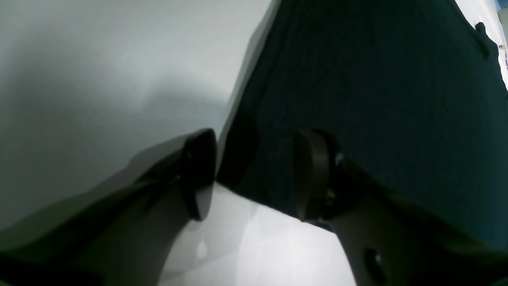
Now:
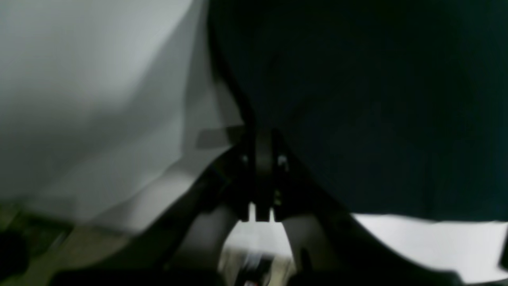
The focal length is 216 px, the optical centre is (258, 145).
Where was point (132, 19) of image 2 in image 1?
[177, 70]
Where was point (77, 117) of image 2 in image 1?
[60, 193]
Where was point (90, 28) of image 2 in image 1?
[117, 69]
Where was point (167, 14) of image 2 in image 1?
[220, 74]
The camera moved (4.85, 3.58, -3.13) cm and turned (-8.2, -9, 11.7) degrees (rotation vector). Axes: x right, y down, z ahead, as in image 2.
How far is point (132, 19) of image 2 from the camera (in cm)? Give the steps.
In image 1: (177, 70)
Lens distortion: small
Without the rotation = (177, 70) rotated by (8.2, 9, -11.7) degrees = (194, 54)
Disparity in x = 194 - 132 = 62 px
Pixels from centre = 194 - 258 = -64 px
Depth = (focal length * move right - pixels from centre * move ahead) / disparity = (216 * 4.85 - (-64) * (-3.13)) / 62 = (1047.6 - 200.32) / 62 = 847.28 / 62 = 13.7 cm
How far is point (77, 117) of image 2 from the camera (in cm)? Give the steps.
In image 1: (60, 193)
Lens distortion: small
Without the rotation = (60, 193) rotated by (8.2, 9, -11.7) degrees = (128, 188)
Disparity in y = 188 - 117 = 71 px
Pixels from centre = 188 - 145 = 43 px
Depth = (focal length * move down - pixels from centre * move ahead) / disparity = (216 * 3.58 - 43 * (-3.13)) / 71 = (773.28 - (-134.59)) / 71 = 907.87 / 71 = 12.8 cm
